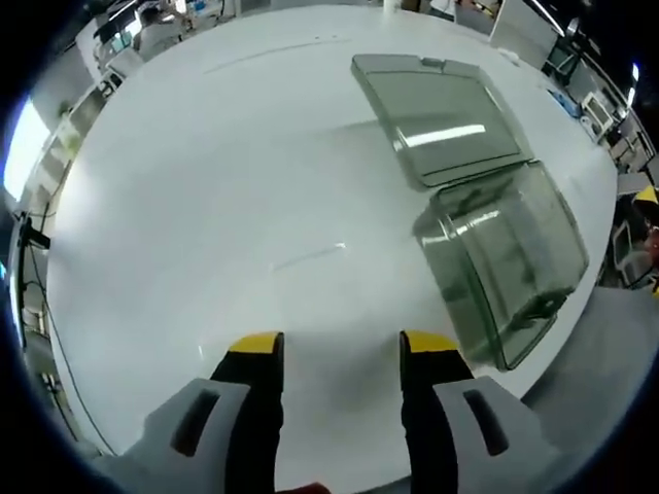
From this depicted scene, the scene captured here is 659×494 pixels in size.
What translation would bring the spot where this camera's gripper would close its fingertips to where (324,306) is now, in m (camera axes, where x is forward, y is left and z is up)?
(0.011, 0.006, 0.007)

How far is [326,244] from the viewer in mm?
150

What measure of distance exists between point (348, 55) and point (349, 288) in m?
0.350

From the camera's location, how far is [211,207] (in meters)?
0.157

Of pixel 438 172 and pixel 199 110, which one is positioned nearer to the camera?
pixel 438 172

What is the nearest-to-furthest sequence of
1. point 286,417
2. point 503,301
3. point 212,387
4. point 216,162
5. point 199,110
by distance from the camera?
point 212,387, point 286,417, point 503,301, point 216,162, point 199,110

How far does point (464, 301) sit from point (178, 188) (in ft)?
0.812

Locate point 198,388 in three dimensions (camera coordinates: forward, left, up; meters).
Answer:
(0.049, 0.048, -0.051)

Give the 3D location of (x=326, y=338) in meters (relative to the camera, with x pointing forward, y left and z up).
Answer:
(0.129, 0.007, -0.063)

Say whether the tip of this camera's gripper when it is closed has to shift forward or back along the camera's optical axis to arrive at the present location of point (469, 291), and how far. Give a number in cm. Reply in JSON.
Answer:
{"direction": "back", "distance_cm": 2.2}

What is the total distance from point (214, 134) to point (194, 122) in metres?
0.055

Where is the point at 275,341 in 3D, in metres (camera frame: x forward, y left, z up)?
(0.092, 0.030, -0.048)

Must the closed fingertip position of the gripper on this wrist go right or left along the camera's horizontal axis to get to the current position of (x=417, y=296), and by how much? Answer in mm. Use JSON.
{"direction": "right", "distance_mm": 56}

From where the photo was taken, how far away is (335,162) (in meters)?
0.175

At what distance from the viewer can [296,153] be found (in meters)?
0.177

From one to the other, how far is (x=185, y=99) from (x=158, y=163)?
0.137 m

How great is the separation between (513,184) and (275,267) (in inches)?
8.74

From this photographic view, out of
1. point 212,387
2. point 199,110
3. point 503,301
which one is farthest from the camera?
point 199,110

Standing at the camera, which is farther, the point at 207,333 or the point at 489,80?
the point at 489,80

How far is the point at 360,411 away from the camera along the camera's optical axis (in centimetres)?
11.1

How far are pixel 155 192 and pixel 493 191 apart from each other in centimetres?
32.2

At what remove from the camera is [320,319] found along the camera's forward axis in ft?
0.435

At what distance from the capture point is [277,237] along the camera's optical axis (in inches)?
5.92

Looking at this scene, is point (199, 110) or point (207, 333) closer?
point (207, 333)

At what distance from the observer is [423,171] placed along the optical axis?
0.124m

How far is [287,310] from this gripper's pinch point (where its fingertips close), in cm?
3.2

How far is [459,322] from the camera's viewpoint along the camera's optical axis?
125mm
